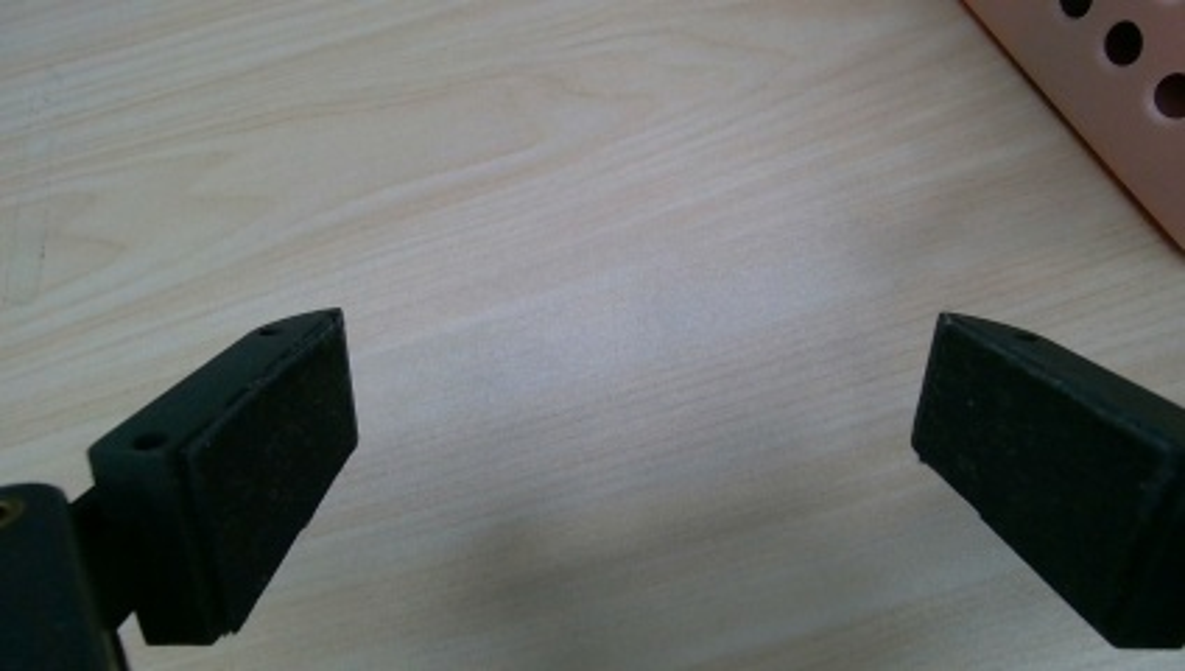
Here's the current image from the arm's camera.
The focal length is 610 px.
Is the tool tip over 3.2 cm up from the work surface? no
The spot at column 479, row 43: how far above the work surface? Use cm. approx. 0.0 cm
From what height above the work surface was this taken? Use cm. approx. 12.5 cm
